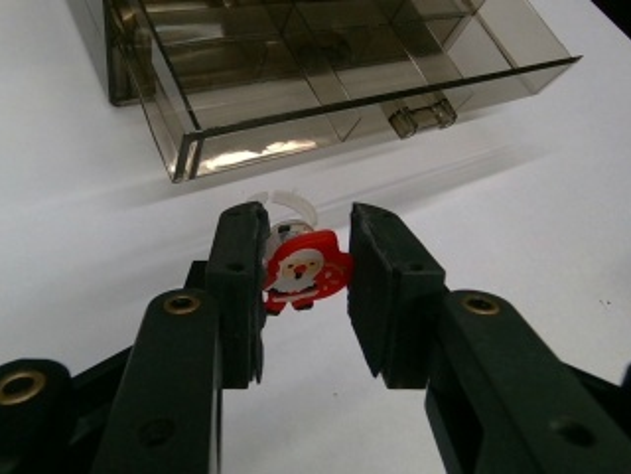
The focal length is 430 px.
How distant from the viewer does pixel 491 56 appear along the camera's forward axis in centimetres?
27.4

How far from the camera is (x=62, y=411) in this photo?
56 millimetres

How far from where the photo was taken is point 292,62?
232mm

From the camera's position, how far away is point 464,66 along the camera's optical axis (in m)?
0.291

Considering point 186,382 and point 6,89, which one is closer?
point 186,382

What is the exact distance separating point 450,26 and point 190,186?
19.8 centimetres

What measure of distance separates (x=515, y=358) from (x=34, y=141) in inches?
7.83

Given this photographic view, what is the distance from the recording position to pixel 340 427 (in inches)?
6.57

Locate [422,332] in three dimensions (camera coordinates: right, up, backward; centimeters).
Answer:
(2.0, -1.8, -8.3)

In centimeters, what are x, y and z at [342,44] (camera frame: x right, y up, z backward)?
(1.4, 10.7, -23.9)

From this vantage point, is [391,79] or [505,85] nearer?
[505,85]

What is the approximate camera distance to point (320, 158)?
22.7cm

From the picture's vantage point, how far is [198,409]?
51 millimetres

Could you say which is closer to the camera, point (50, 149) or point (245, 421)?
point (245, 421)

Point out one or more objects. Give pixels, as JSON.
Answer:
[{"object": "small Santa ring", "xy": [306, 269]}]

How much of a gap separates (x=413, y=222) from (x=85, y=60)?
18.7cm

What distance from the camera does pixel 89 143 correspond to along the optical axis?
18.6 centimetres

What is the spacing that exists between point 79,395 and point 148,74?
5.12 inches
